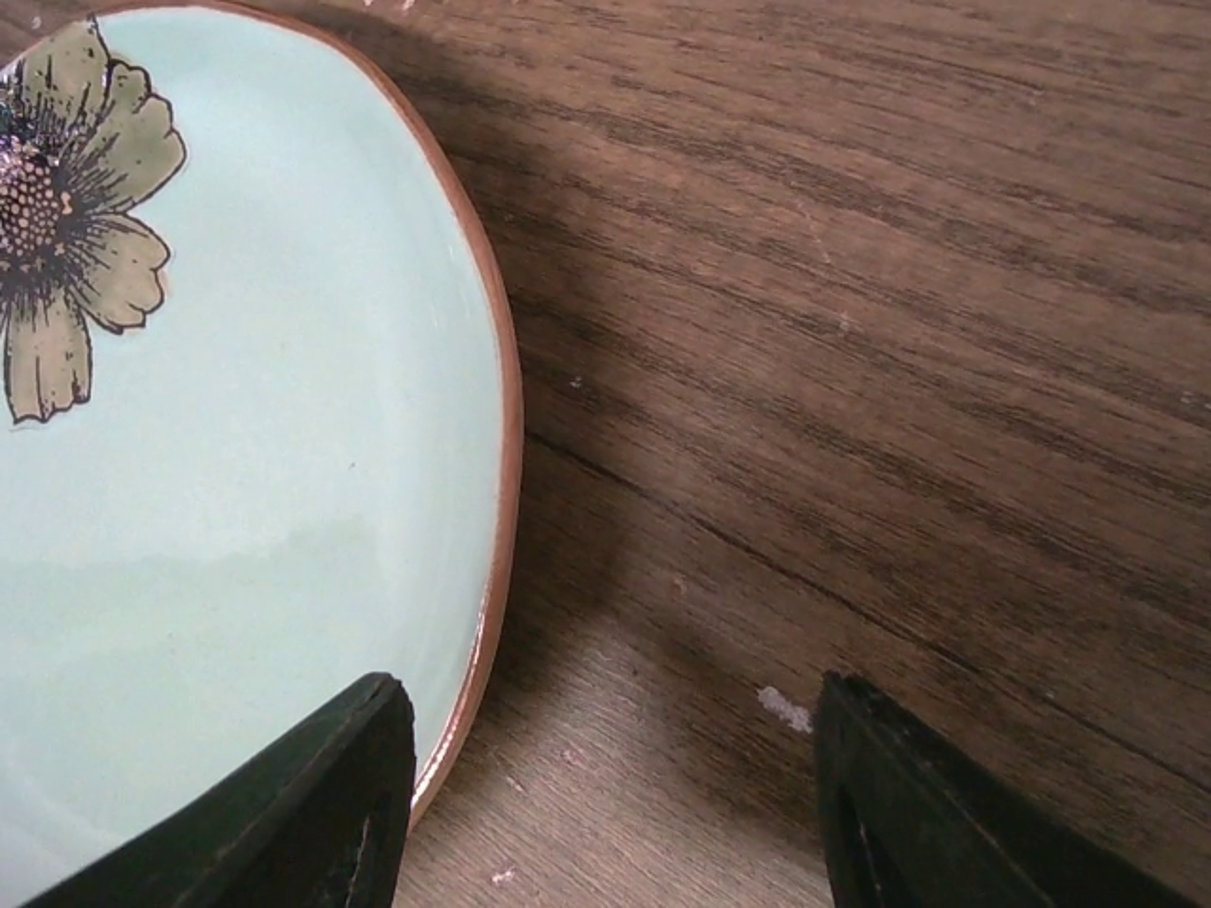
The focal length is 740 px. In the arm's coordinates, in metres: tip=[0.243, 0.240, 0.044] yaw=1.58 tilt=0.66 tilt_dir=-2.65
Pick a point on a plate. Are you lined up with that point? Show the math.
Plate: at (262, 407)
Going straight down, the gripper lands at: (676, 682)
Error right in the image: about -0.085 m
Error up in the image: about 0.050 m
Image right, in the arm's axes = (cos(yaw), sin(yaw)) = (cos(1.58), sin(1.58)) = (-0.009, 1.000)
Image up, in the arm's axes = (-sin(yaw), cos(yaw)) = (-1.000, -0.009)
Move = error right * image right + error up * image up = -0.085 * (-0.009, 1.000) + 0.050 * (-1.000, -0.009) = (-0.049, -0.085) m
Target = tip + move = (0.243, 0.240) + (-0.049, -0.085) = (0.194, 0.155) m
Distance to move = sqrt((-0.049)^2 + (-0.085)^2) = 0.098 m
Lined up (within 0.02 m)? 0.098 >= 0.02, so no
